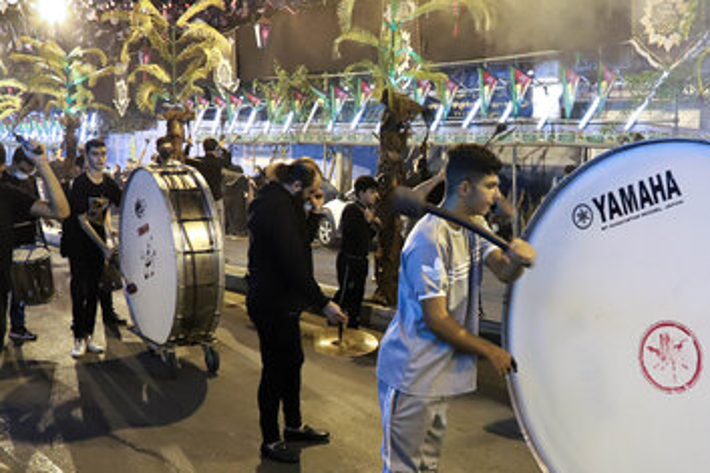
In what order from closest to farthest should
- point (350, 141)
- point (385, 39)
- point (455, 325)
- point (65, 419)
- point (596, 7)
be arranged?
point (455, 325)
point (65, 419)
point (385, 39)
point (596, 7)
point (350, 141)

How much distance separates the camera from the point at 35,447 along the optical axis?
613cm

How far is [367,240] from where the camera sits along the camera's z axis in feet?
32.7

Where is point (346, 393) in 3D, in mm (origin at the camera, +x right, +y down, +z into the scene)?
(-73, 1496, 7462)

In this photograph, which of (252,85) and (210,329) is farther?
(252,85)

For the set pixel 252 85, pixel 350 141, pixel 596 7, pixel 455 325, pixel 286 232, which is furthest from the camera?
pixel 252 85

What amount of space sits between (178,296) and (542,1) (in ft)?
48.6

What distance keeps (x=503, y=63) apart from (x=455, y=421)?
15.7 metres

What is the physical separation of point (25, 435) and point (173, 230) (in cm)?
216

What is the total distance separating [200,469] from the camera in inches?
220

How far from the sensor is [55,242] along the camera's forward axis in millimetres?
22145

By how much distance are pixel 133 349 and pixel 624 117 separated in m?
12.6

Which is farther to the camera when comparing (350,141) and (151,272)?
(350,141)

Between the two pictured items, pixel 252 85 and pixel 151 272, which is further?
pixel 252 85

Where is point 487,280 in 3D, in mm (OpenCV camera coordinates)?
(2696, 897, 15765)

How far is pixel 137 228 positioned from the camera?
816 centimetres

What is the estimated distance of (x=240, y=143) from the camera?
97.5 ft

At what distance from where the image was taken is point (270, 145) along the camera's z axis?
28781 millimetres

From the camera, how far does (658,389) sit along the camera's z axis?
3.14m

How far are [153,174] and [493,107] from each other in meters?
15.0

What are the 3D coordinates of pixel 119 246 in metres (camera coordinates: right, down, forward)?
(-2.44, 0.12, 8.62)

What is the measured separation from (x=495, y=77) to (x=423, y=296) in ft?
60.1

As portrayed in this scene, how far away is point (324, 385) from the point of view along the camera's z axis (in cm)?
773
